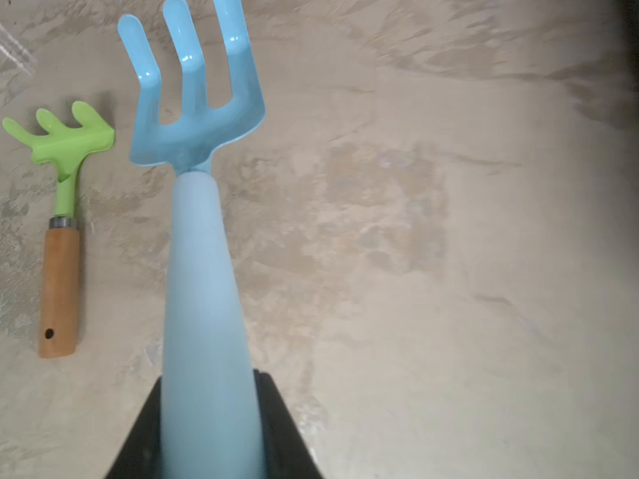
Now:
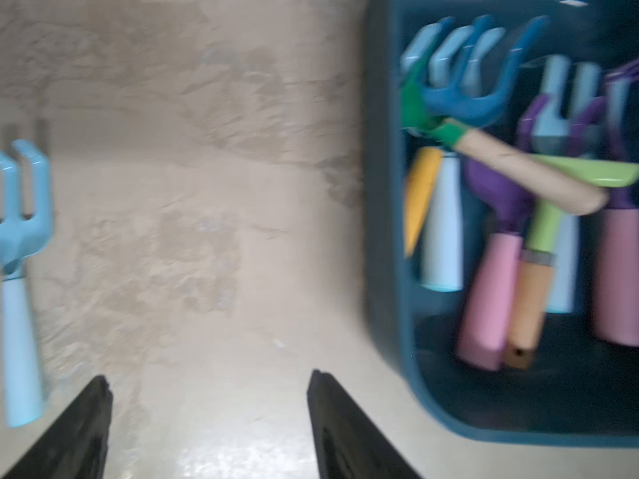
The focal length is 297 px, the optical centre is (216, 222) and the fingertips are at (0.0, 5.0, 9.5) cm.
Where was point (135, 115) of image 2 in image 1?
[290, 43]
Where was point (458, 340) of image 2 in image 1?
out of view
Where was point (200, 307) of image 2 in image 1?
[392, 266]
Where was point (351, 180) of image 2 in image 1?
[616, 90]
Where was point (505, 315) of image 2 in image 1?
out of view
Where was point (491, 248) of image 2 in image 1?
out of view
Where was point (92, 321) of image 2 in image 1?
[245, 279]
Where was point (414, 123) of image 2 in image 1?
out of view
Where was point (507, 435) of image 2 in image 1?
out of view
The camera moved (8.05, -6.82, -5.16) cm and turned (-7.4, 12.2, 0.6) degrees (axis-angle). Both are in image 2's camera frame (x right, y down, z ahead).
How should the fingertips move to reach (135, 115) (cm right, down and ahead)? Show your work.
Match in image 1: (290, 43)
Lens distortion: small
Corrected for the turn = (290, 43) rotated by (7.4, -12.2, -0.6) degrees = (227, -8)
Shift in y = -8 − 115 = -123 px
Pixels from centre = -8 − 222 = -230 px
Depth = (focal length × move down − pixels from centre × move ahead) / shift = (297 × (-6.82) − (-230) × (-5.16)) / (-123) = (-2025.54 − 1186.8) / (-123) = -3212.34 / (-123) = 26.1 cm
Right of the camera ≈ -7.1 cm
Down from the camera ≈ -8.8 cm
Offset = (right, down, depth) − fingertips = (-7.1, -8.8, 26.1) − (0.0, 5.0, 9.5) = (-7.1, -13.8, 16.6) cm
Would the fingertips close on that exact spot? no
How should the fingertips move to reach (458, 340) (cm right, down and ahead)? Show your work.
Match in image 1: out of view, so can't triangulate
Depth ≈ 24.5 cm
Right of the camera ≈ 20.0 cm
Down from the camera ≈ 9.2 cm
Offset = (right, down, depth) − fingertips = (20.0, 9.2, 24.5) − (0.0, 5.0, 9.5) = (20.0, 4.2, 15.0) cm
Would the fingertips close on that exact spot? no
